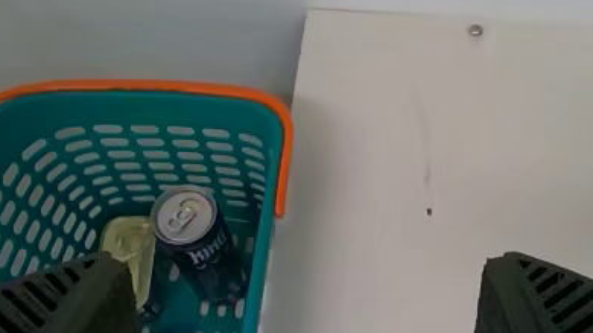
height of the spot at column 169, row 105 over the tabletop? Its height is 0.025 meters.
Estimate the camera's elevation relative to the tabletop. The camera is at 0.442 meters.
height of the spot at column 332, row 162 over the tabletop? Its height is 0.000 meters.
